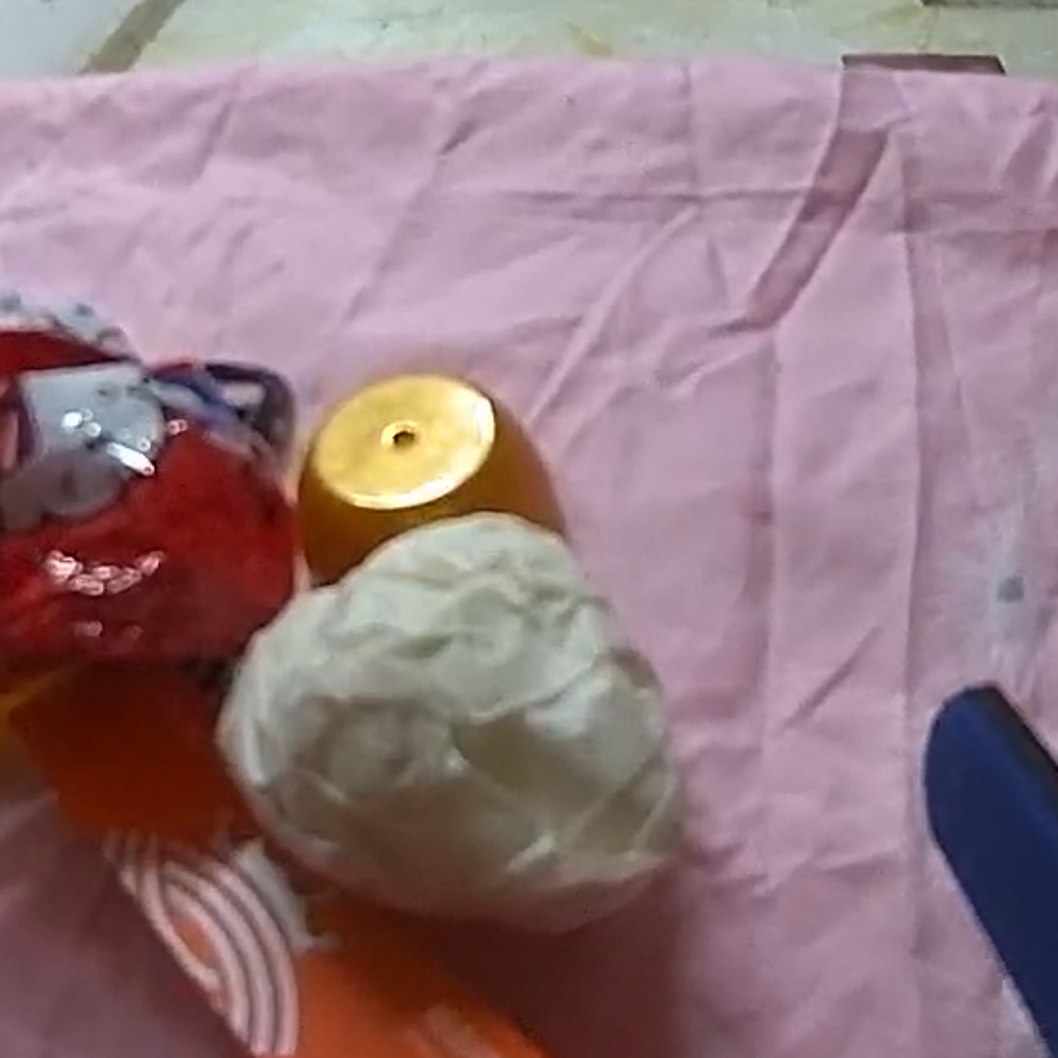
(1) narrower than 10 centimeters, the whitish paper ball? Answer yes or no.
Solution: Yes
